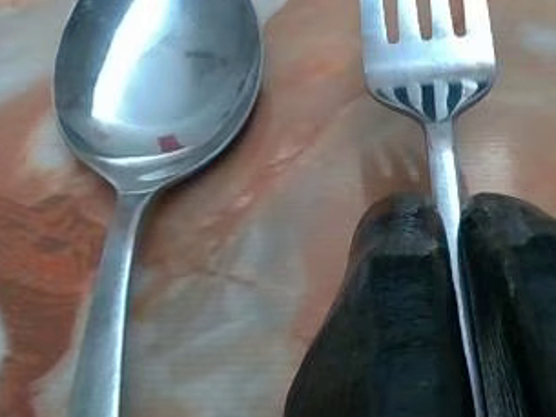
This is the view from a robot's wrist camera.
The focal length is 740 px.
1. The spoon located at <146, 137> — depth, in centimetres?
13.6 centimetres
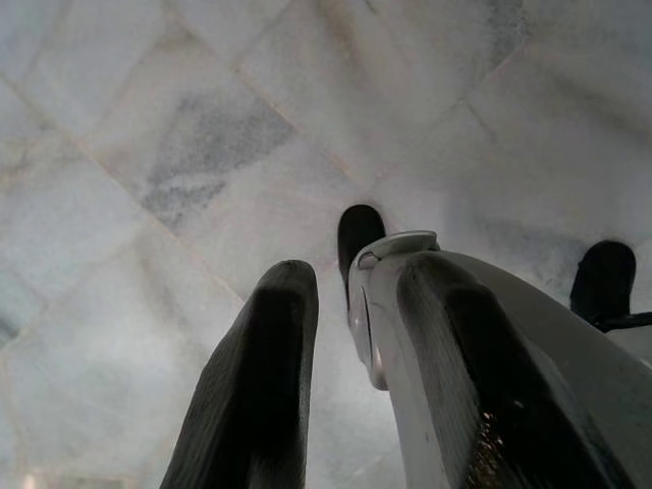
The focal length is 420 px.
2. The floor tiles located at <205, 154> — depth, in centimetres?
64.1 centimetres
